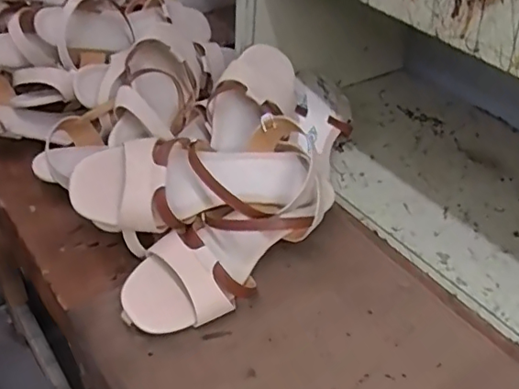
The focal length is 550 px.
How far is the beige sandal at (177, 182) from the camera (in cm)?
51.4
